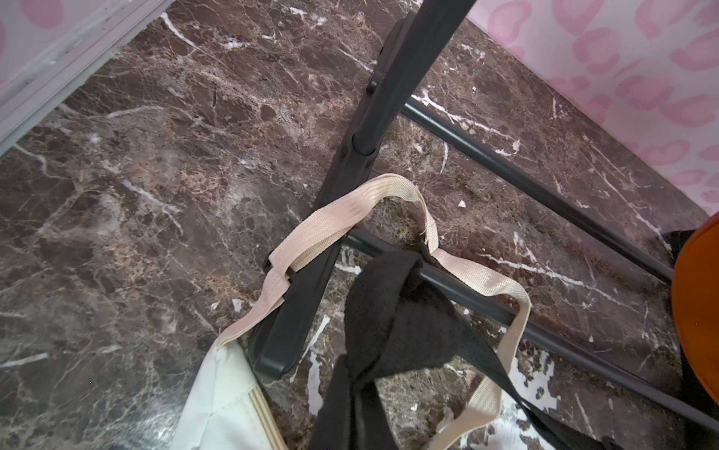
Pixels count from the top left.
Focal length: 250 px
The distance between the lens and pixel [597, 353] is 31.1 cm.
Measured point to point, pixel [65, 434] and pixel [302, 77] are 32.7 cm apart.
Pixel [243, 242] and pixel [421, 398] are 20.9 cm apart.
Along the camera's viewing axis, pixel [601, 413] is 29.0 cm out.
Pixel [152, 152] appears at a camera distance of 21.5 cm.
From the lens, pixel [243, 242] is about 21.9 cm away.
